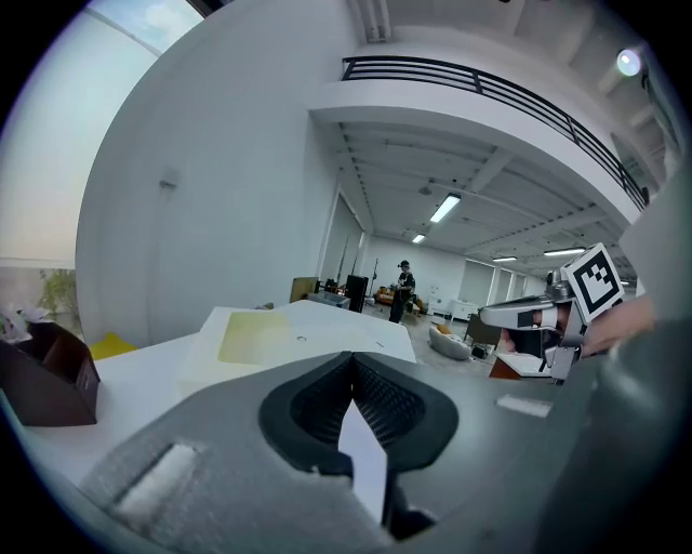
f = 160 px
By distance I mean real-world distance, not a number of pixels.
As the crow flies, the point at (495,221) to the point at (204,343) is 432.3 cm.
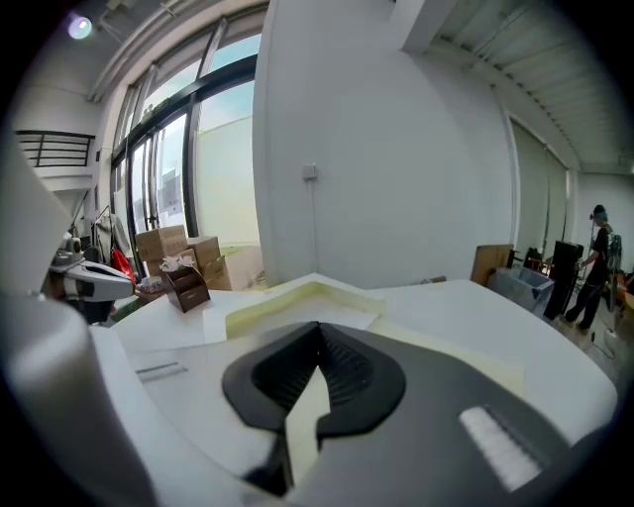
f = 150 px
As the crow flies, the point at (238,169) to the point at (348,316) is 151.4 cm.
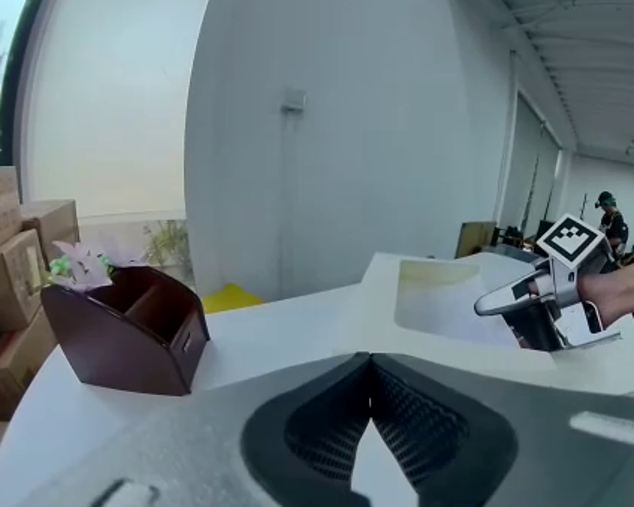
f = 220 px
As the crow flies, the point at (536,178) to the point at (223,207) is 411.9 cm.
